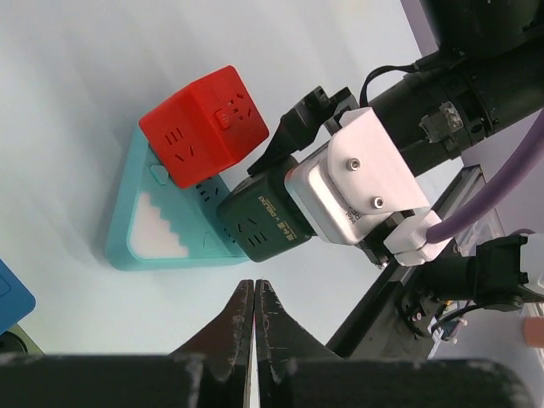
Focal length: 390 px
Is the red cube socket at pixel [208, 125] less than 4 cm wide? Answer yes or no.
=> no
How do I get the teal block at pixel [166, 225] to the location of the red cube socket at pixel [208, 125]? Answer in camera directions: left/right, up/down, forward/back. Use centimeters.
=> right 4 cm / up 6 cm / back 4 cm
